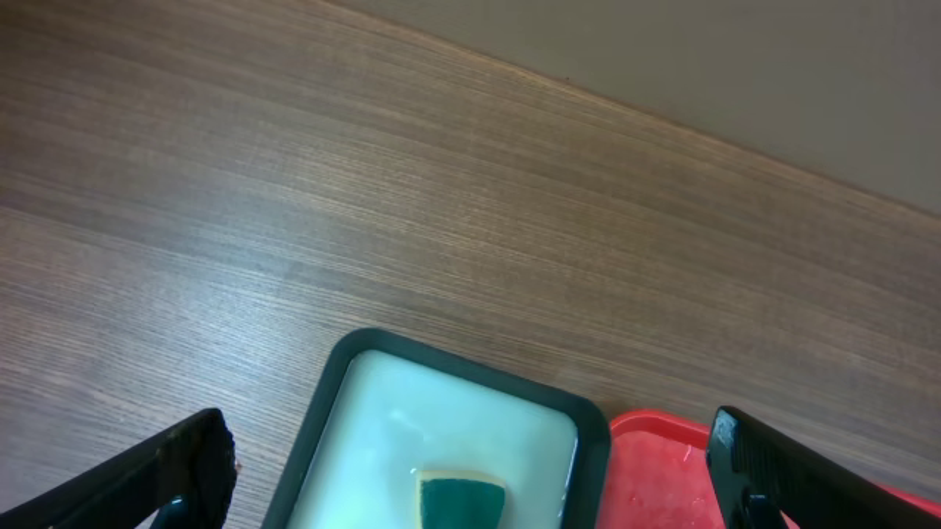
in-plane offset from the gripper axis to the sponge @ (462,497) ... Left by 0.5 centimeters and down by 18.1 centimeters.
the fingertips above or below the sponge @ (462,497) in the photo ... Above.
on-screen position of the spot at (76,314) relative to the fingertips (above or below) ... Above.
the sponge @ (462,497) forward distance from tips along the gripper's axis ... 12.7 centimeters.
